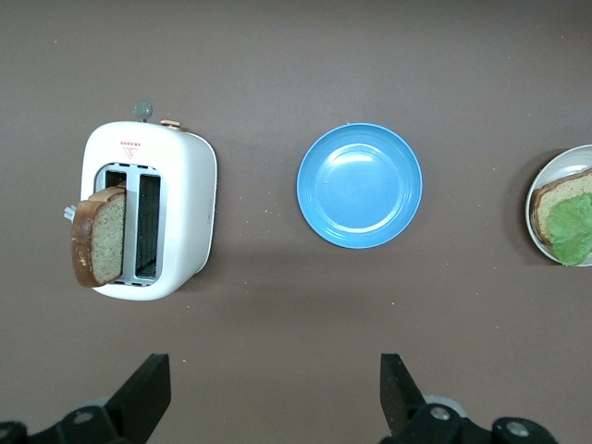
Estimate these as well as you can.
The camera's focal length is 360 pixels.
Input: Within the frame, could more equal-width items be lined up side by side to the left of the toaster than to its right?
Output: no
Input: From the camera's view, which way should the gripper move to reach the toaster: left or right?
Output: left
